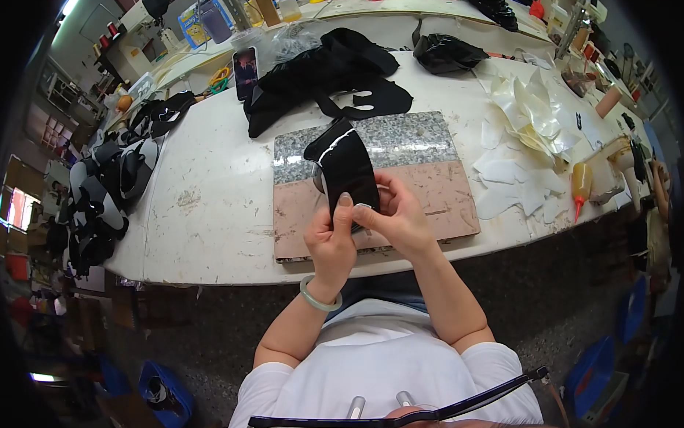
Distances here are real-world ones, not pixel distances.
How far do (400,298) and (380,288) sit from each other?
60mm

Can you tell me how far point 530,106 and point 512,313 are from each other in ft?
3.50

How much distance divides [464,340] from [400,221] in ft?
0.77

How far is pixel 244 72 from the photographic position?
514mm

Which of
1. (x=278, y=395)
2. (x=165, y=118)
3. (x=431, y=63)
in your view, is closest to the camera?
(x=278, y=395)

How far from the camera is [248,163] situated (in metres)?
0.50

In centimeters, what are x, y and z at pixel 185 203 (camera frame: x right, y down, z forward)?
(-41.5, -2.8, 49.9)

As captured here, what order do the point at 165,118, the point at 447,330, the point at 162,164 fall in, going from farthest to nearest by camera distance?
the point at 165,118
the point at 162,164
the point at 447,330

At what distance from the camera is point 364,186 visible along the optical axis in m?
0.28

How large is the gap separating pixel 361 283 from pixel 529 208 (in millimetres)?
419

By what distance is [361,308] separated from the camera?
16.58 inches

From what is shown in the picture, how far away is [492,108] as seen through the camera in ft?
1.46

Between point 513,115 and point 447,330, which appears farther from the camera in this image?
point 513,115

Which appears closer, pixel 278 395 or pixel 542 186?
pixel 278 395

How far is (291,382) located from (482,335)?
0.974 feet

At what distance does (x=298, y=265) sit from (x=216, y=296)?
1.06 meters

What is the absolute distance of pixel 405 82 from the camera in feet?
1.64

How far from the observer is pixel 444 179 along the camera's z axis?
39.4 centimetres

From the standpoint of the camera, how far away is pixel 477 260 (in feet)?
3.38

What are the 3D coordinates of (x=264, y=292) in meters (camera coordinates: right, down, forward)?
(-0.422, 0.430, 1.140)

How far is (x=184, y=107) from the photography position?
62.3 centimetres

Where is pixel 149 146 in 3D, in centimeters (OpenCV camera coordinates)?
(-64.9, -22.8, 53.3)

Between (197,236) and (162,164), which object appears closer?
(197,236)
